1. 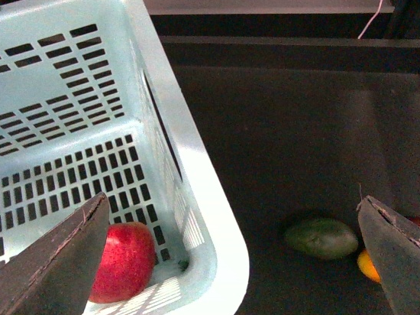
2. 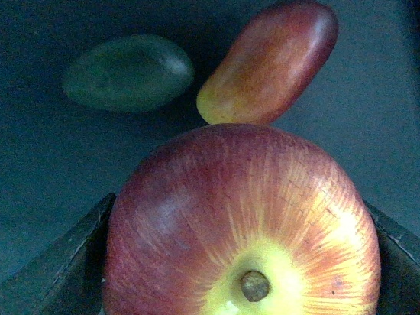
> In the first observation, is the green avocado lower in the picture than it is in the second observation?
Yes.
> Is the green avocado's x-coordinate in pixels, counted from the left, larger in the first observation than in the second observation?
Yes.
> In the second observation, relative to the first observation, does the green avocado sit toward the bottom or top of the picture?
Top.
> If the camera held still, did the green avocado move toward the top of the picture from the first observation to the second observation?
Yes.
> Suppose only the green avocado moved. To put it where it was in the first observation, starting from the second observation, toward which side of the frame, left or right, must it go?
Right.
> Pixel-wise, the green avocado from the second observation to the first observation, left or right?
Right.
